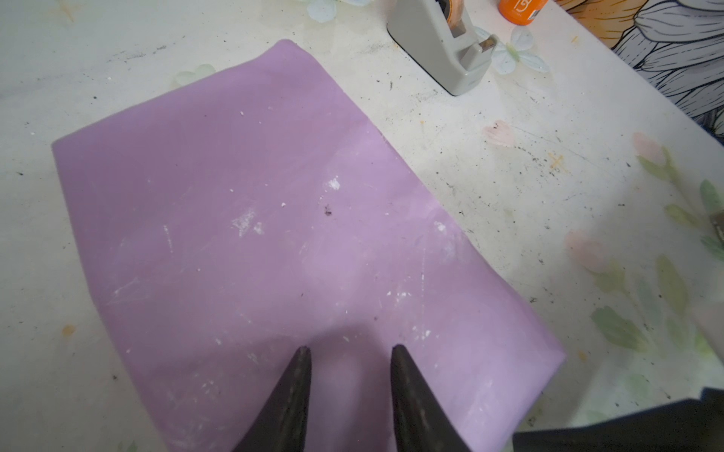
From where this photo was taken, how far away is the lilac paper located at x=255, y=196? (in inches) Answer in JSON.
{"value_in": 4.5}

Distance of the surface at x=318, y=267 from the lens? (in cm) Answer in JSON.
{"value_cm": 10.7}

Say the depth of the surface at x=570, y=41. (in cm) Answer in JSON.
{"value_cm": 36.1}

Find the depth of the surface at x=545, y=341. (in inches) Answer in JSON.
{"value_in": 4.4}

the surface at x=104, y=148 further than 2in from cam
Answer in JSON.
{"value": true}

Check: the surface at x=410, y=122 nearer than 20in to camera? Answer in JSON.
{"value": true}

